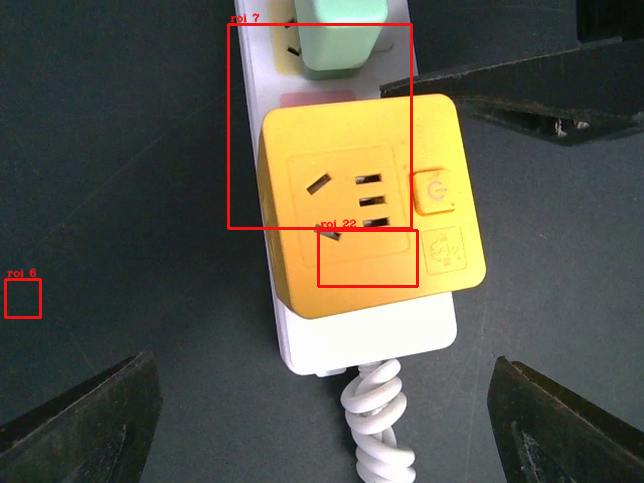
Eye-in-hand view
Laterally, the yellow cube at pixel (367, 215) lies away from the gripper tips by 1.2 centimeters right.
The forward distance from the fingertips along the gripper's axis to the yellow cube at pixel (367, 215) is 3.4 centimeters.
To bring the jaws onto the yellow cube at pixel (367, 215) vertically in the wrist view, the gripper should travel 3.0 centimeters up.
